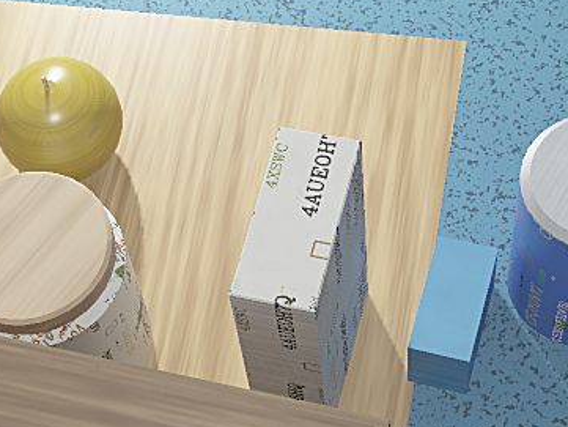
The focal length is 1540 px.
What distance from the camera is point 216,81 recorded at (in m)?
0.892

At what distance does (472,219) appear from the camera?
83.7 centimetres

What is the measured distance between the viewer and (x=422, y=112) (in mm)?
872

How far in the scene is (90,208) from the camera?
0.723 metres

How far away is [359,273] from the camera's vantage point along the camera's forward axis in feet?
2.527

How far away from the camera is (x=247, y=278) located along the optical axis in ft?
2.163

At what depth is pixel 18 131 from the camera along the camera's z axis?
81.8cm

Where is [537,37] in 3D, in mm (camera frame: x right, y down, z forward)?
(142, -99, 891)

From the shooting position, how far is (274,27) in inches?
35.73

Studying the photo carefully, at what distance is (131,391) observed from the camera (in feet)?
2.045
